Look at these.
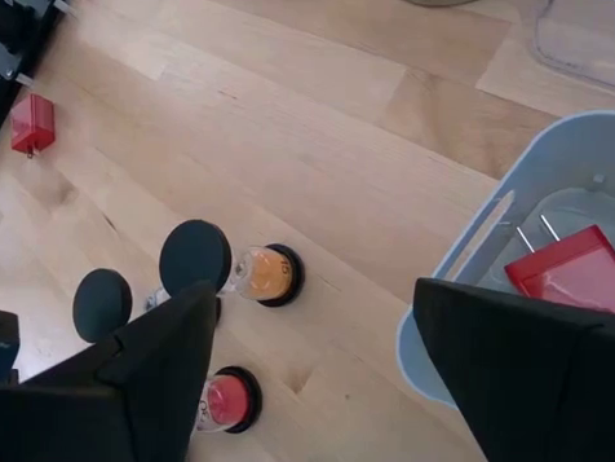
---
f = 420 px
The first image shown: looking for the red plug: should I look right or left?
Right
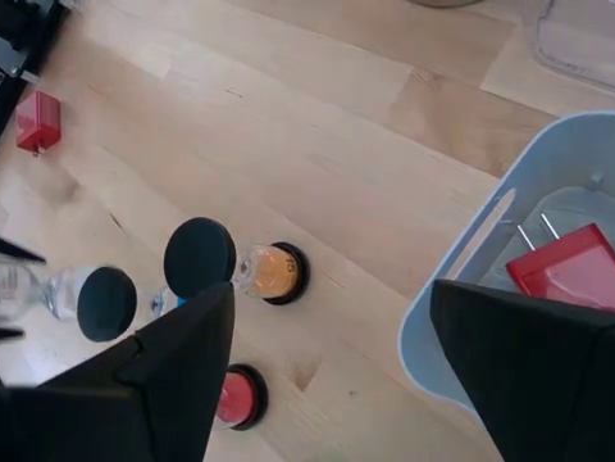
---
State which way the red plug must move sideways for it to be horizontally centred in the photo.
Right
